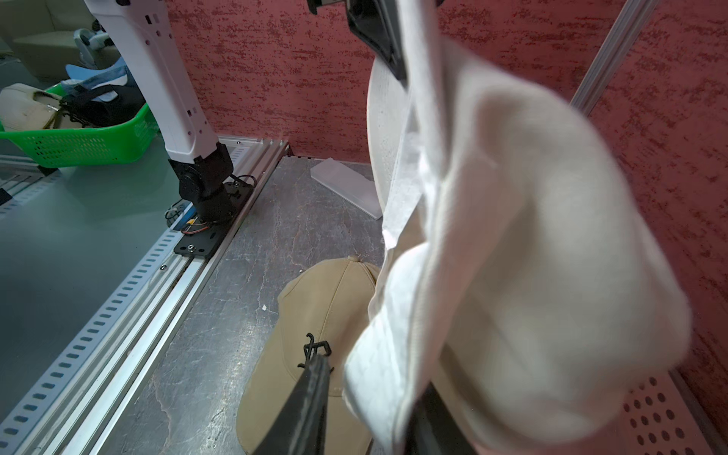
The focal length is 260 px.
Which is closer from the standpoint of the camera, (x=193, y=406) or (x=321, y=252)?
(x=193, y=406)

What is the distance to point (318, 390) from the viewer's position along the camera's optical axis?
0.241ft

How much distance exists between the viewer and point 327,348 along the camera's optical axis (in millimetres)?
292

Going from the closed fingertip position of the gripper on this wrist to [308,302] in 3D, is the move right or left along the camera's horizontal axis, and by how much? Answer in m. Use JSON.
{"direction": "left", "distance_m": 0.065}

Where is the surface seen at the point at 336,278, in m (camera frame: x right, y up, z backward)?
(-0.028, -0.065, -0.319)

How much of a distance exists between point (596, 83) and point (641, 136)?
0.528 ft

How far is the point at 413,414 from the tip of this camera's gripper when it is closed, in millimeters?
26

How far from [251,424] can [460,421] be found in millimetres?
286

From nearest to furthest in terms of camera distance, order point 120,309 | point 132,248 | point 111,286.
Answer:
point 120,309 → point 111,286 → point 132,248

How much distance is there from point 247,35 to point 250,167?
27.9 cm

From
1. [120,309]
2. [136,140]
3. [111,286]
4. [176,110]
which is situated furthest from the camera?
[136,140]

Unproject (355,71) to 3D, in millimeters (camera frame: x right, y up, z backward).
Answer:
(-10, 337, -610)

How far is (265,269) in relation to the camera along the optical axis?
45.4 centimetres

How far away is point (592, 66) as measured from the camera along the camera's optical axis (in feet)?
1.784

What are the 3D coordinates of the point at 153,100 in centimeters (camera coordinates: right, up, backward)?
(-28.1, 15.5, -34.7)

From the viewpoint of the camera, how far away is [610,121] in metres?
0.528

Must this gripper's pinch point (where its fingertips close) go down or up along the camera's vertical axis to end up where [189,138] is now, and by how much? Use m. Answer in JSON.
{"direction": "up", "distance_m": 0.168}

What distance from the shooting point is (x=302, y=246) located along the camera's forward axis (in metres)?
0.492

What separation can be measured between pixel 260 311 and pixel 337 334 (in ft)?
0.550

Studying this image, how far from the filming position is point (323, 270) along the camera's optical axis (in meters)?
0.330

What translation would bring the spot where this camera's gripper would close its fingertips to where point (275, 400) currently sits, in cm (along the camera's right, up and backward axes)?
(-10.0, -14.6, -20.7)

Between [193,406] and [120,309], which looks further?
[120,309]

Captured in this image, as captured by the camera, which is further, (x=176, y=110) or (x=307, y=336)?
(x=176, y=110)

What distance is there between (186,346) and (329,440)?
0.237 metres

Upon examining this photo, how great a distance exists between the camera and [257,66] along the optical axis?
63.0cm

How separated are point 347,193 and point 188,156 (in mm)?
303

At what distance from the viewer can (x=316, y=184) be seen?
0.621 m
